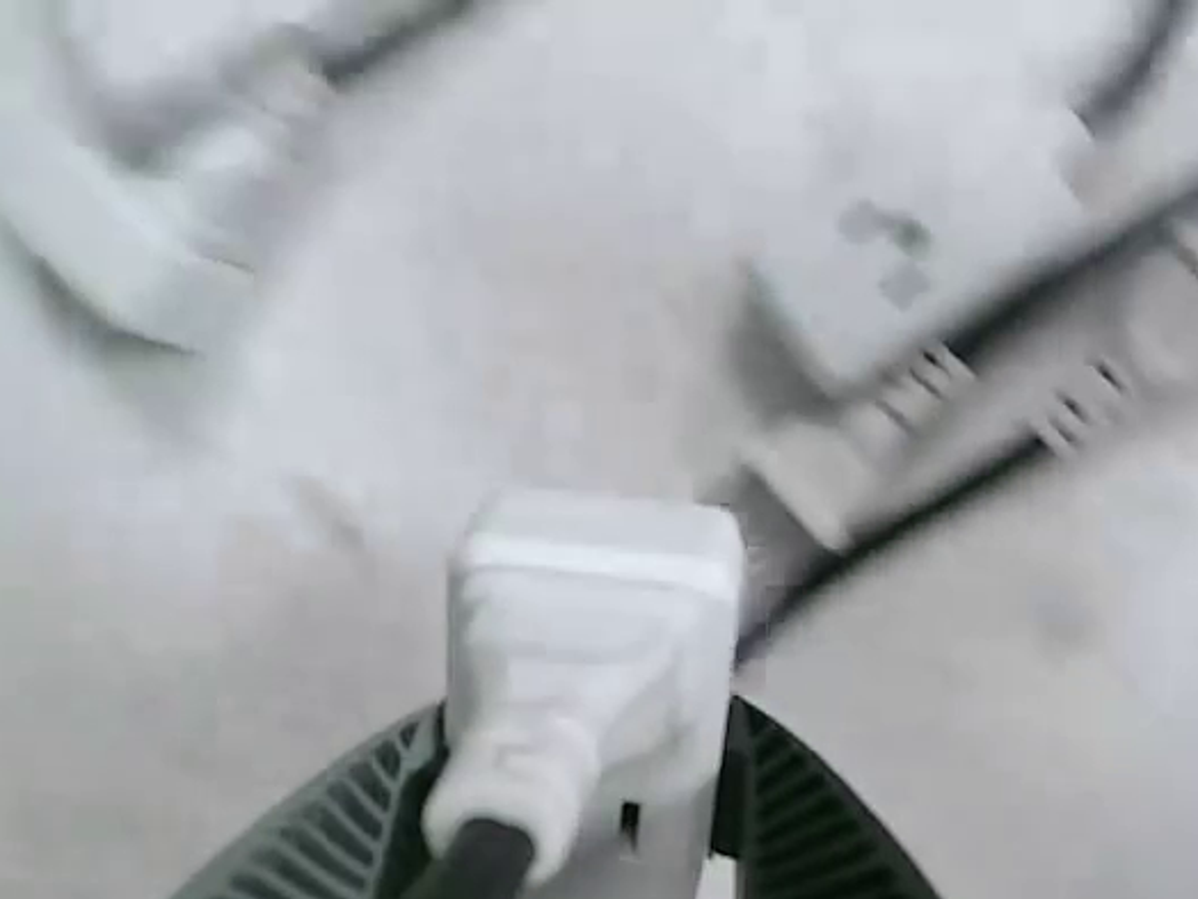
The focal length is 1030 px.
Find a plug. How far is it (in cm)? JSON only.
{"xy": [595, 605], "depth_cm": 10.6}
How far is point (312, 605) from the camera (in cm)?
21.4
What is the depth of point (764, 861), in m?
0.100
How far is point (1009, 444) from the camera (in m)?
0.183
